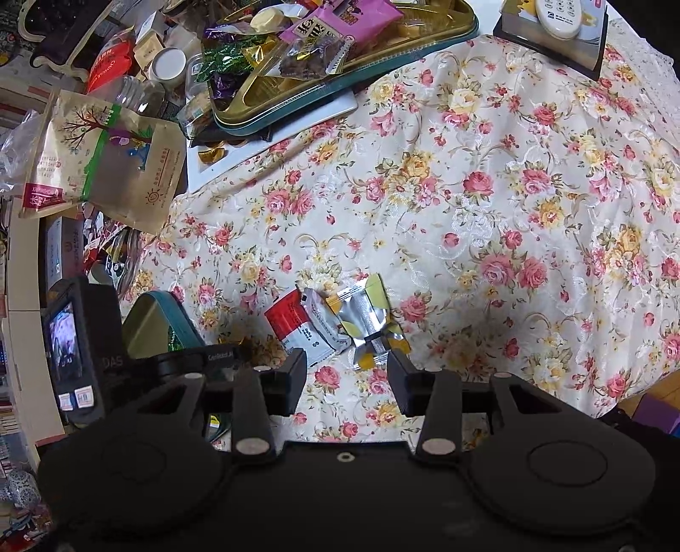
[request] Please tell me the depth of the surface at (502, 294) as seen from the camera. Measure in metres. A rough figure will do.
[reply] 0.25 metres
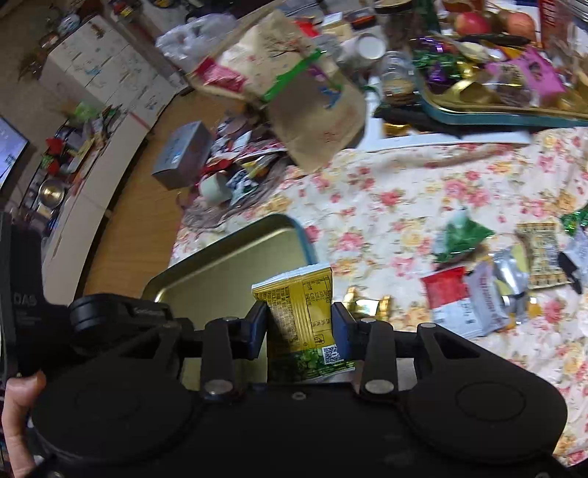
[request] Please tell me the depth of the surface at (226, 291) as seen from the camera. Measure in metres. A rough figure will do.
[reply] 0.37 metres
